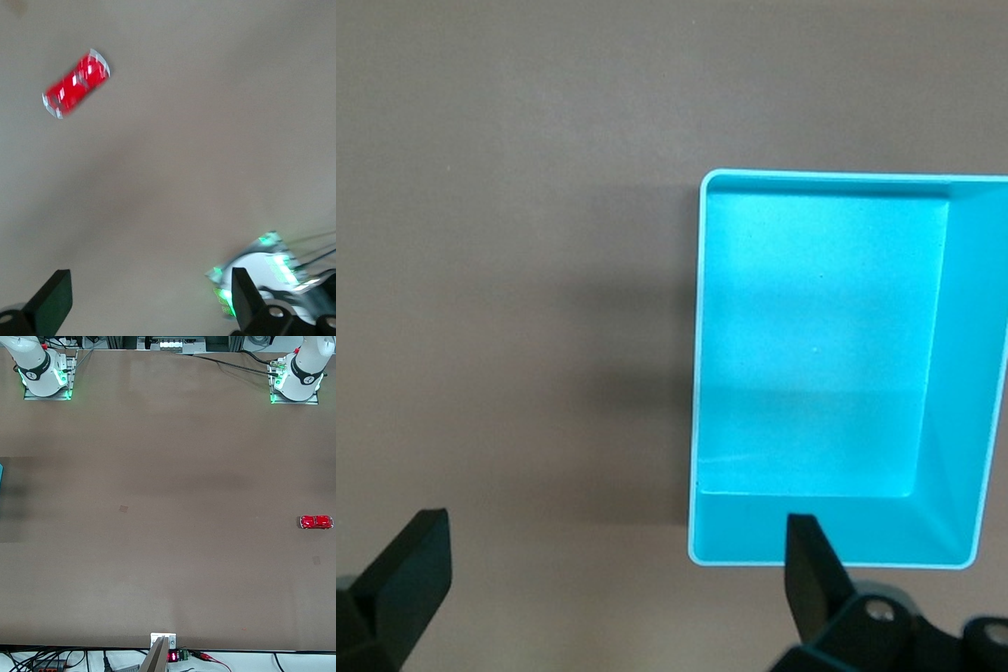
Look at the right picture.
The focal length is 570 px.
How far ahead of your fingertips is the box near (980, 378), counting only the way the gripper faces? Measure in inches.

Still 11 in.

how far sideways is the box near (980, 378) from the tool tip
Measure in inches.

That's 11 in to the right.

